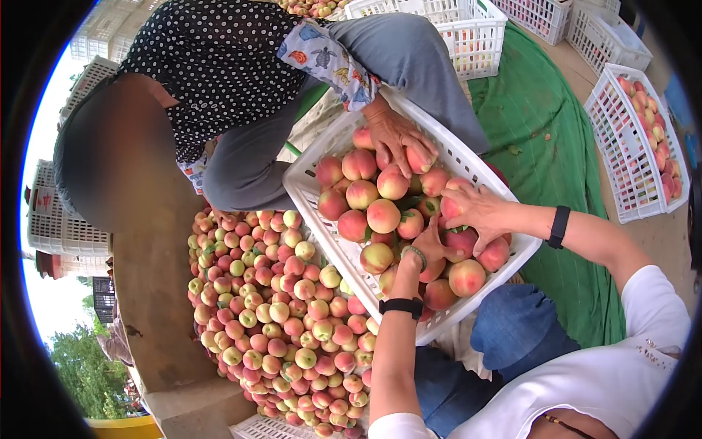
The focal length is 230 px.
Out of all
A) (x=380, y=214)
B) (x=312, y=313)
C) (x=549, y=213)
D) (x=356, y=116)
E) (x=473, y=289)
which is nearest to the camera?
(x=549, y=213)

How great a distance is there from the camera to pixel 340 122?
0.498 meters

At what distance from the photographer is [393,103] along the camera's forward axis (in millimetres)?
484

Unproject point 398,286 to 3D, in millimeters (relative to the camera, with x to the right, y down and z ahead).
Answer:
(56, 108, 348)

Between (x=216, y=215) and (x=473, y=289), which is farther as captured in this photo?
(x=216, y=215)

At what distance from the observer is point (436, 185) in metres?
0.500

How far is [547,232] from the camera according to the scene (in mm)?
243

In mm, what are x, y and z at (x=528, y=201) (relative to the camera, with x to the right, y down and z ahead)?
(537, -59, 593)

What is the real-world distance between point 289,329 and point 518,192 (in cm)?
87.8

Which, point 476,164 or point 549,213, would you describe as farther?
point 476,164

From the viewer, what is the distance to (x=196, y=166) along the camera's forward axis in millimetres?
604

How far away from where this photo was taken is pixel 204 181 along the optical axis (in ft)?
1.225

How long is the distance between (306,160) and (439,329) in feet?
1.605

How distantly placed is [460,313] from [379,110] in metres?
0.433

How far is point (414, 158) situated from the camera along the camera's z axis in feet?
1.495

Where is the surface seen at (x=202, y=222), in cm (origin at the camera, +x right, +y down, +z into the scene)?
(-80.4, 1.6, 90.5)

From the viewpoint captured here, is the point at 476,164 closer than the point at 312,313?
Yes

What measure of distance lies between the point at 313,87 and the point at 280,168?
0.264 meters

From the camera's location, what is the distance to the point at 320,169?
0.548m

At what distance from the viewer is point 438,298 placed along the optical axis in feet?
1.402

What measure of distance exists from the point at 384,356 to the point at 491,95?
899mm

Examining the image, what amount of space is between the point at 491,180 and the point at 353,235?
0.311m

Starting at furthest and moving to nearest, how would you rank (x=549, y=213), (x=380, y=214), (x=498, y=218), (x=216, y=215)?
(x=216, y=215) > (x=380, y=214) > (x=498, y=218) > (x=549, y=213)
